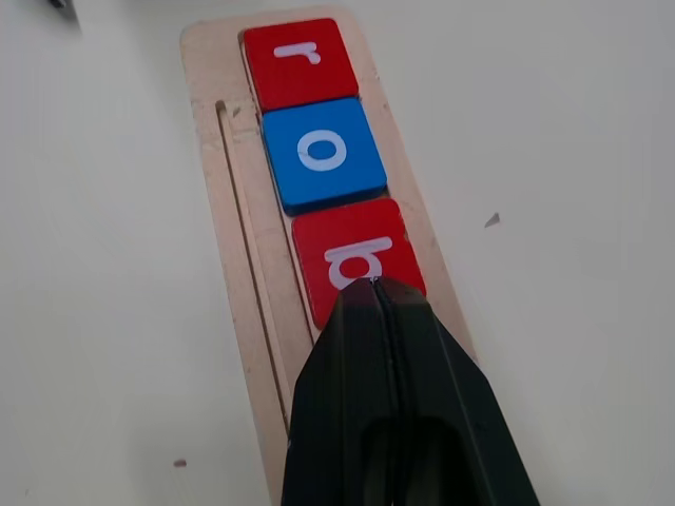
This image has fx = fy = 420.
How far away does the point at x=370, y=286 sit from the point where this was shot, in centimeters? 8.6 cm
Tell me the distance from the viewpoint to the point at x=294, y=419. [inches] 2.4 in
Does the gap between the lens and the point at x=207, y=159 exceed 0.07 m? yes
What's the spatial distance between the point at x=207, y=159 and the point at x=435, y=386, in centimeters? 9.2 cm
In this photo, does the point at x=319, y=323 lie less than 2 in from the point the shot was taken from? no
